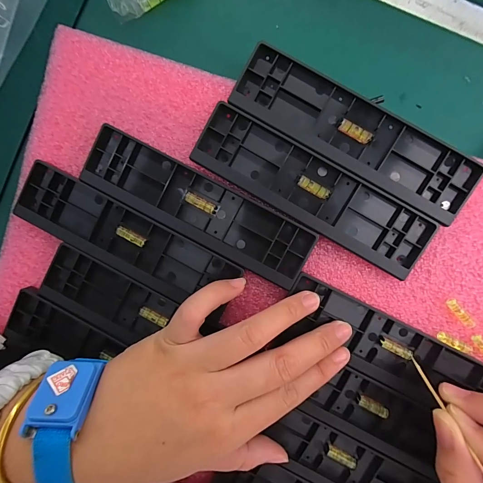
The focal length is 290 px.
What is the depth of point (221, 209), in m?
0.189
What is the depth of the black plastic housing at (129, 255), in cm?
19.7
